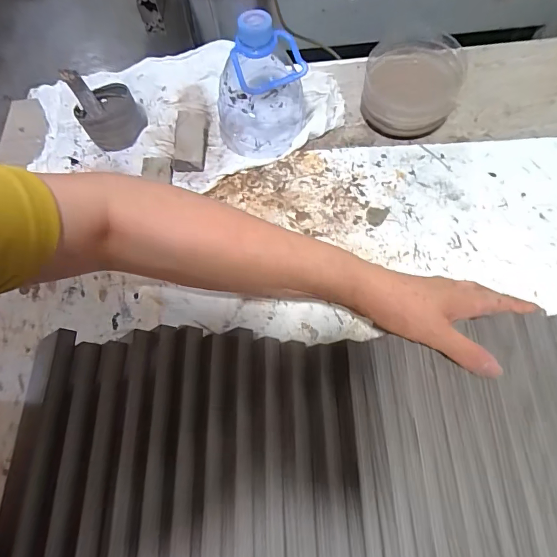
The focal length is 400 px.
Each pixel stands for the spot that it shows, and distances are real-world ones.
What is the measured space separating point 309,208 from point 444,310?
0.185 meters

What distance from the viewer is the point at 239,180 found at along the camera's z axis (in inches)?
17.53

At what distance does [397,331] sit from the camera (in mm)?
302

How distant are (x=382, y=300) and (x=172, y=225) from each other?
165mm

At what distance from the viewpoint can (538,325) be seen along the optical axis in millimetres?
309

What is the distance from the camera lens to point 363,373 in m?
0.308

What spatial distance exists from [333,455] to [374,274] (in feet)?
0.451

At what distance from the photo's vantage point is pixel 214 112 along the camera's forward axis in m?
0.485

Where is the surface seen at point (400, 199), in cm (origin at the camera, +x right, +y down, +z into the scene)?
(13.0, -8.4, 42.2)

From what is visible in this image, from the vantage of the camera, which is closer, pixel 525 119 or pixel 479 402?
pixel 479 402

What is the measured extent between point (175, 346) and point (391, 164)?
300 millimetres

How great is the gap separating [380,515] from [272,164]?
1.154 feet

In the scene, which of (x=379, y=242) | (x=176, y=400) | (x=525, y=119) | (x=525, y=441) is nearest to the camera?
(x=525, y=441)

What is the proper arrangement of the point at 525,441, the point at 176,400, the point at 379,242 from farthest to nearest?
the point at 379,242
the point at 176,400
the point at 525,441

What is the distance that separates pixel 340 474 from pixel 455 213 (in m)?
0.280

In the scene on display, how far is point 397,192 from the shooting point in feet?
1.398

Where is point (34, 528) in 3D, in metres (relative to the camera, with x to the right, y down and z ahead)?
(-0.182, 0.187, 0.295)

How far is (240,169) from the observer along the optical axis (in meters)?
0.445

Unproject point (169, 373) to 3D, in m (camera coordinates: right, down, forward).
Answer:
(-0.091, 0.080, 0.331)

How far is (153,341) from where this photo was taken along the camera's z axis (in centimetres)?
33.4

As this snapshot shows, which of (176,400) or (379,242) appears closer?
(176,400)

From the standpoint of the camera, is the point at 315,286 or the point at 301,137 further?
the point at 301,137

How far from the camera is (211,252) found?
303mm
